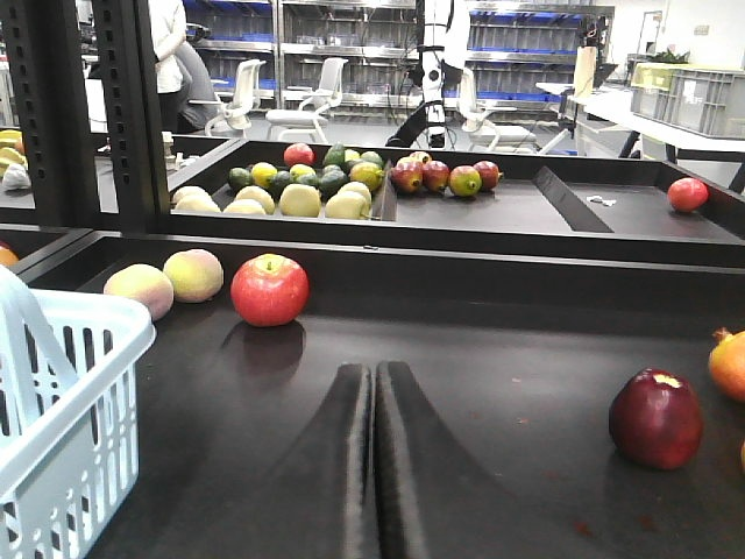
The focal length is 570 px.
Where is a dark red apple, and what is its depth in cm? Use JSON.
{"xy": [655, 422], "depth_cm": 49.6}
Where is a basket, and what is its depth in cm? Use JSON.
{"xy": [68, 410], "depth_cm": 33.7}
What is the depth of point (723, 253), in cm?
92.5
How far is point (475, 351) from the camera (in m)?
0.72
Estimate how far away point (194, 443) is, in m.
0.54
